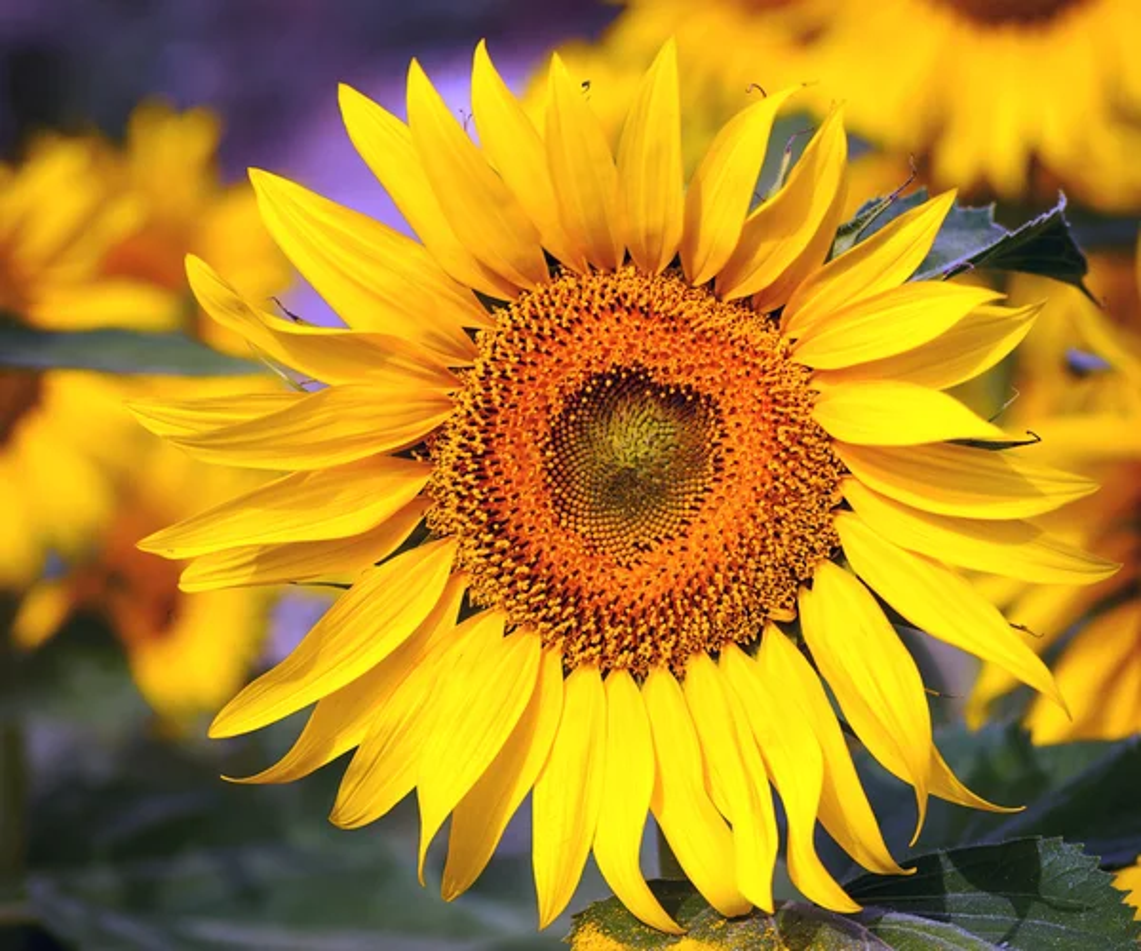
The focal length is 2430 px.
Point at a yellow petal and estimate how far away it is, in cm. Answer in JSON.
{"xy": [324, 428], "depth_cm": 53.9}
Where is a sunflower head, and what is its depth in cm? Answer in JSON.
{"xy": [618, 493], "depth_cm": 57.5}
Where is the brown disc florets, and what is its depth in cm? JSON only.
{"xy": [636, 470], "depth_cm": 57.6}
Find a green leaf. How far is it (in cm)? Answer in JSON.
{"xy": [984, 242], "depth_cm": 54.6}
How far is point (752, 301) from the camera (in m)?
0.553
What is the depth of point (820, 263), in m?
0.532
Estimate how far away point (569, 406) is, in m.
0.572
